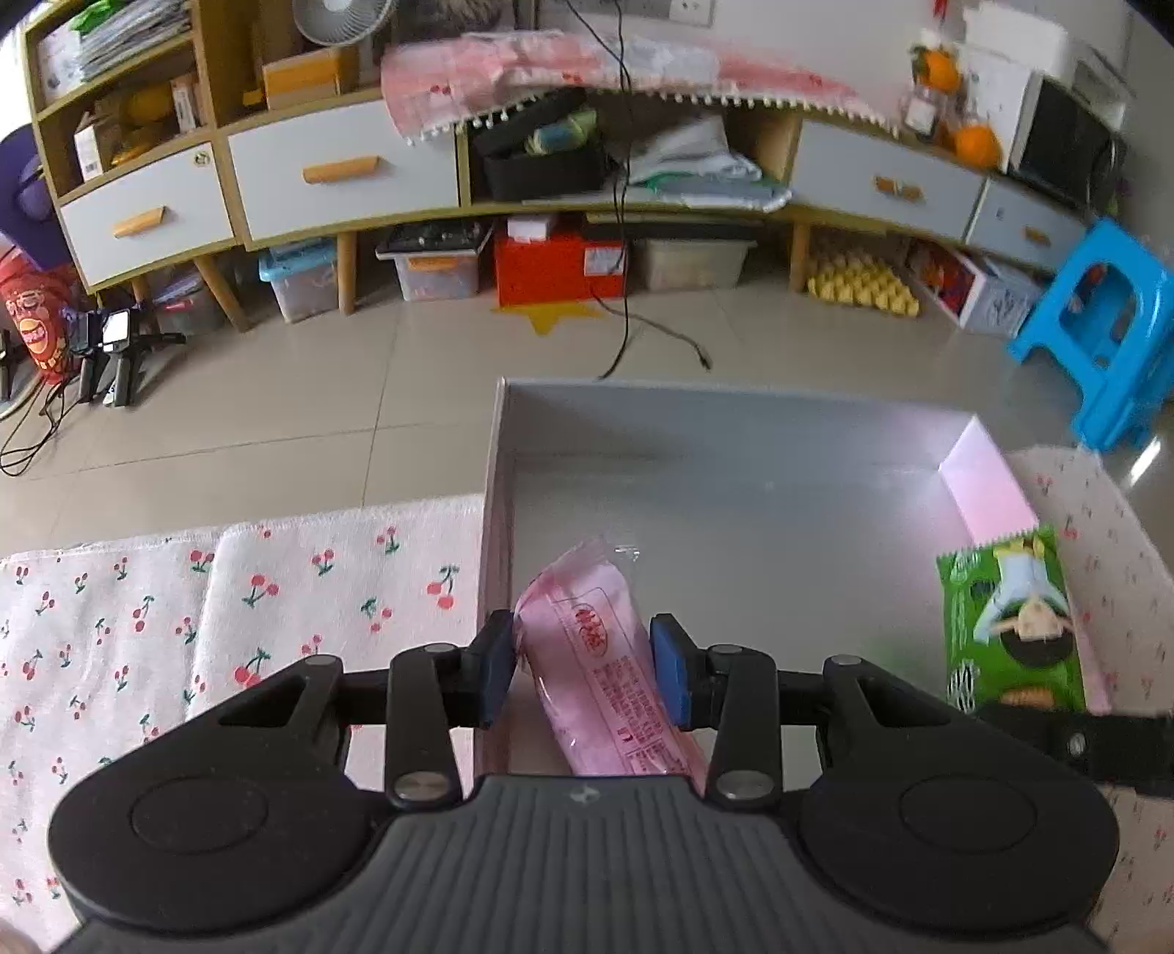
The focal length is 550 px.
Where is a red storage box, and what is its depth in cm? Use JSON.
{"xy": [564, 266], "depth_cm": 87.6}
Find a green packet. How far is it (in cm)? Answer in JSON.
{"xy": [1009, 617], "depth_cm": 14.1}
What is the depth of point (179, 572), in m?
0.204
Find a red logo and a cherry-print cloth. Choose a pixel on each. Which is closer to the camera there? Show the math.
Red logo: at (593, 634), depth ≈ 14.3 cm
Cherry-print cloth: at (213, 624), depth ≈ 19.1 cm
Comparison: 14.3 < 19.1
Answer: red logo
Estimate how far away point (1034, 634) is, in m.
0.127
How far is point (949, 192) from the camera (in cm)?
78.2
